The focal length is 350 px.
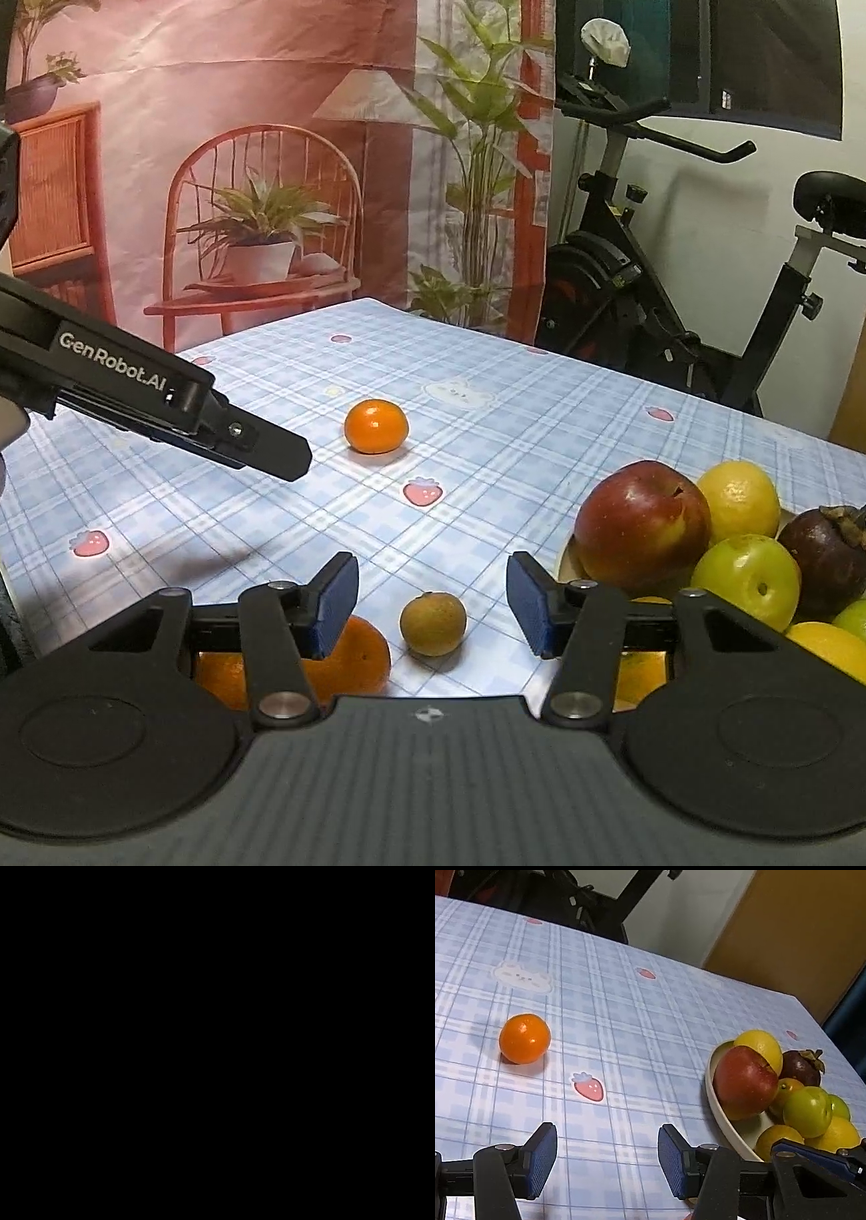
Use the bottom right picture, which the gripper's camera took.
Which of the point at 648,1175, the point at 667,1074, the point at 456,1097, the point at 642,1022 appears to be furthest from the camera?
the point at 642,1022

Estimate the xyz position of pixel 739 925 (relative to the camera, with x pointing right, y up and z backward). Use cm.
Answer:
(19.3, 24.9, -69.9)

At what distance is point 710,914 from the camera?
128.8 centimetres

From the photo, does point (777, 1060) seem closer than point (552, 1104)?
No

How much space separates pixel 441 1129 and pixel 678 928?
1276 millimetres

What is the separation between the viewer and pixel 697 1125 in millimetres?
290

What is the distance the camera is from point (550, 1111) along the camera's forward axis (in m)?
0.234

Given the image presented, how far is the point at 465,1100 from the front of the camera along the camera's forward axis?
0.206 metres

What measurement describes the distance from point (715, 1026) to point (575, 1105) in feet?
0.816

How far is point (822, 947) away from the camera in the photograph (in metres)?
0.678

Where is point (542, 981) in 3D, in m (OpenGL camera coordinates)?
(-0.111, 0.066, -0.350)

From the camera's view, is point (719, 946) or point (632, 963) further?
point (719, 946)

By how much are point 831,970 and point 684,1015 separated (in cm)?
47.0

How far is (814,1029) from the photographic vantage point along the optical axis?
0.643 metres

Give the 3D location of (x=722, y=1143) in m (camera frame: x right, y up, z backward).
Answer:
(0.063, -0.083, -0.286)

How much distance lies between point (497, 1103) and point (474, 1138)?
0.034 metres

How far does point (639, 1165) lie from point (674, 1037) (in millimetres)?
176

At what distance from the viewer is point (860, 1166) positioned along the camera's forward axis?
7.08 inches

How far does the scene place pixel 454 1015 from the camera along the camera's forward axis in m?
0.257

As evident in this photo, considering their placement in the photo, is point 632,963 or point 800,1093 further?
point 632,963

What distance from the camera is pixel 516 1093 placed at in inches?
9.05

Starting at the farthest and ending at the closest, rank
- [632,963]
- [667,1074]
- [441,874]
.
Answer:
1. [441,874]
2. [632,963]
3. [667,1074]
